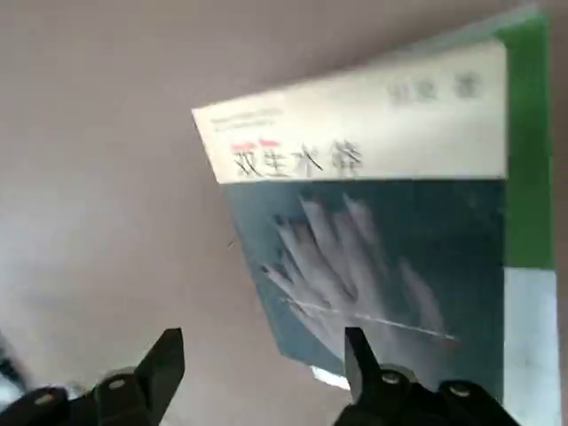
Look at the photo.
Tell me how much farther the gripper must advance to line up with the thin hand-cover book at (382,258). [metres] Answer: 0.041 m along the approach axis.
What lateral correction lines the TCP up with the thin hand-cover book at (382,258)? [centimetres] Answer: It's 6.3 cm to the right.
